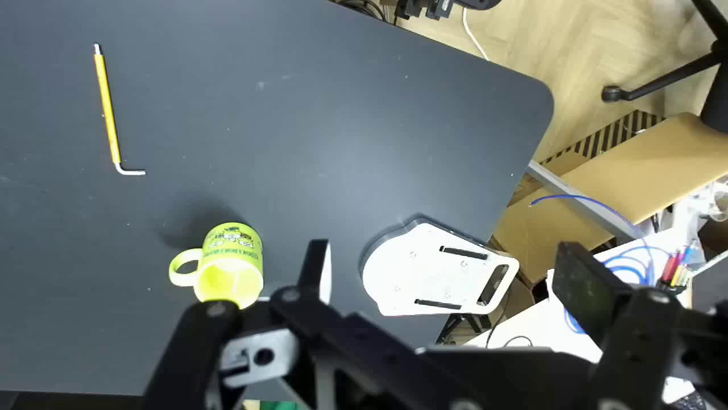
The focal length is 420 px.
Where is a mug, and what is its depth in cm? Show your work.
Location: (226, 278)
Opposite edges: (169, 265), (261, 265)
Apparent size = 261 - 169 = 92 px
Real size: about 12.9 cm
Distance = focal length * real size / apparent size = 420 * 12.9 / 92 = 58.9 cm
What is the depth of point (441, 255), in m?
0.701
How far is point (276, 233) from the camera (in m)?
0.636
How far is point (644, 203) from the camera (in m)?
1.176
